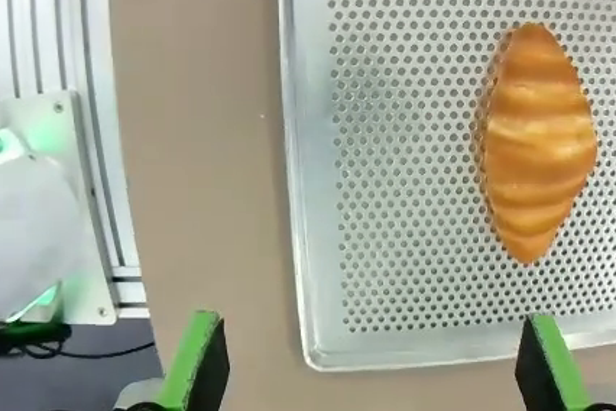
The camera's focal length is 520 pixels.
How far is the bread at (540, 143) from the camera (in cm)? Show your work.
Actual size ~ 6.7 cm
Edges: (482, 143), (595, 143)
Apparent size = 595 - 482 = 113 px
Depth = focal length * actual size / apparent size = 520 * 6.7 / 113 = 30.8 cm
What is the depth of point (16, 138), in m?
0.41
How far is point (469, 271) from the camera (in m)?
0.35
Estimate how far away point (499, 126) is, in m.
0.29
